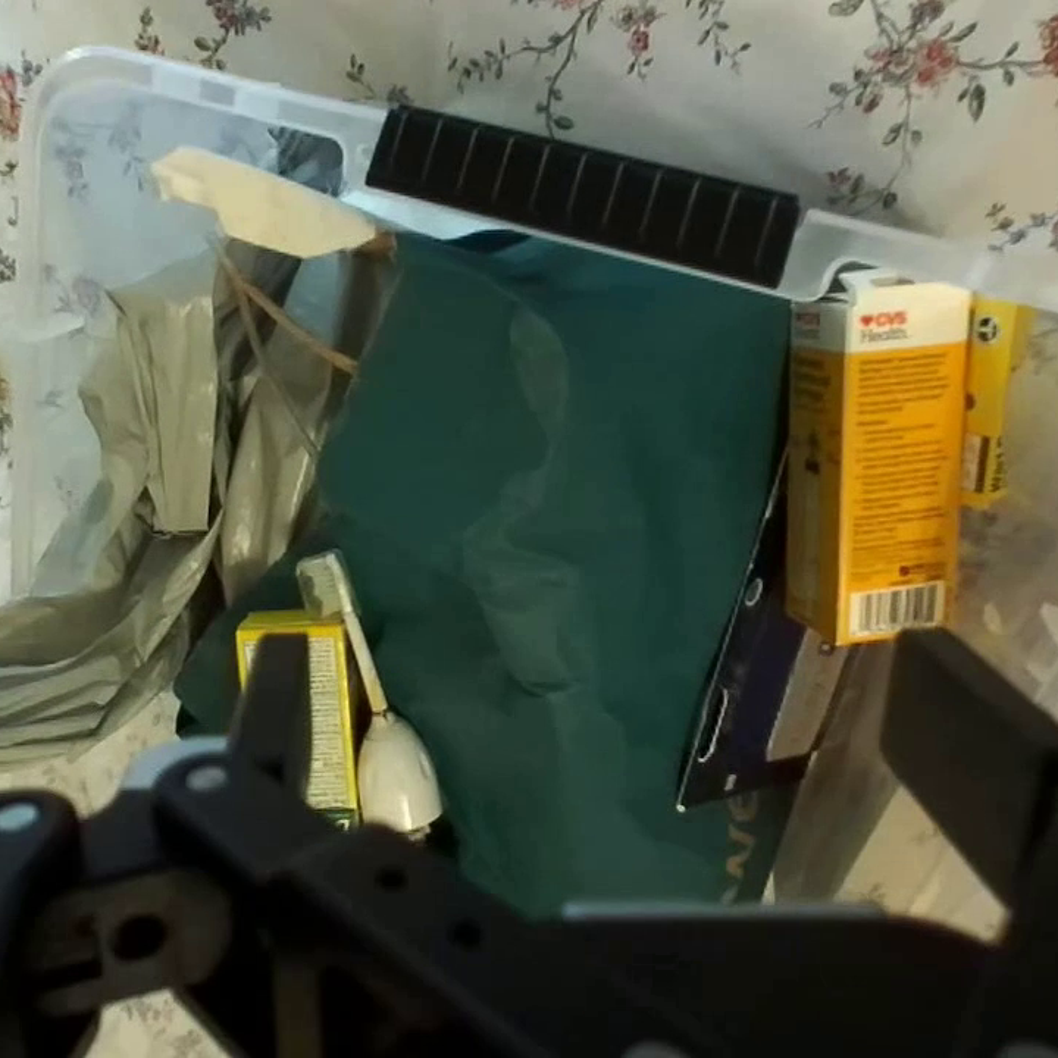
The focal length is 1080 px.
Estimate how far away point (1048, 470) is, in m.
0.370
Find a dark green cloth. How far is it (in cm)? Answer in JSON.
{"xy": [544, 465], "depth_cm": 34.5}
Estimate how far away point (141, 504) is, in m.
0.481
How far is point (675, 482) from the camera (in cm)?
38.7
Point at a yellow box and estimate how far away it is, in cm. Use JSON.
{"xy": [876, 350], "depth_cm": 38.3}
